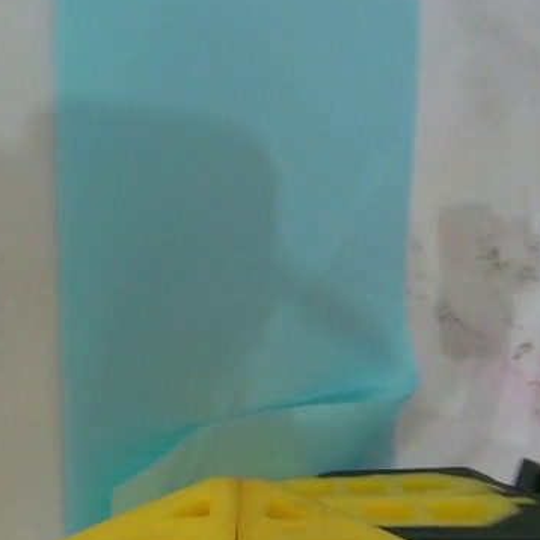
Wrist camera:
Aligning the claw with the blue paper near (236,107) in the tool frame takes 0 inches left and 2 inches up.
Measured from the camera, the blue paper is 5 inches away.
